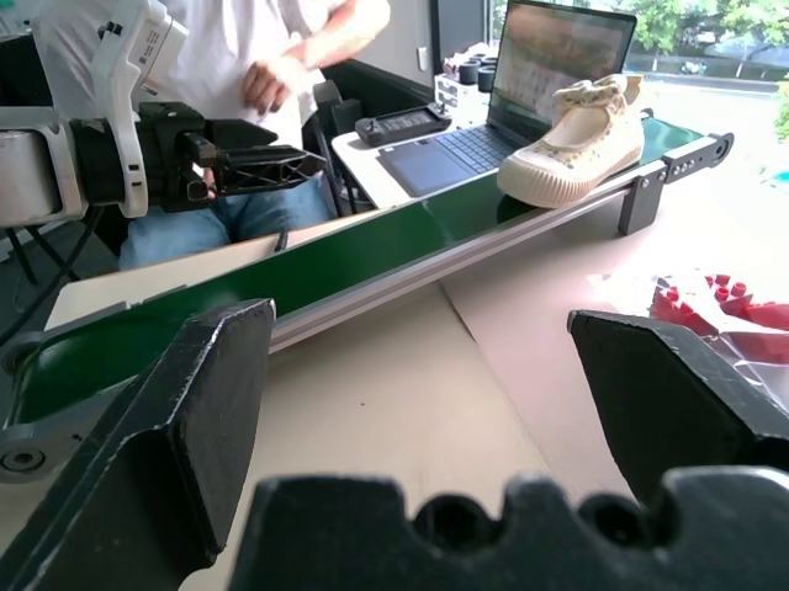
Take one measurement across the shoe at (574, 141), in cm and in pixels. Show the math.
Physical size ≈ 14.2 cm
Edge pixels: (505, 191), (640, 96)
Size in the image = √((640 - 505)² + (191 - 96)²) = 165 px
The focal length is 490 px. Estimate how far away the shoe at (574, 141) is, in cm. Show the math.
Depth = focal length · physical size / size in the image = 490 · 14.2 / 165 = 42.2 cm
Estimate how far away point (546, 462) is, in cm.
30.1
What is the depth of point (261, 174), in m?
0.332
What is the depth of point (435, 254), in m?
0.386
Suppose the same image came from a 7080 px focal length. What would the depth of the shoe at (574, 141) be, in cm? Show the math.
Depth = focal length · physical size / size in the image = 7080 · 14.2 / 165 = 609.3 cm
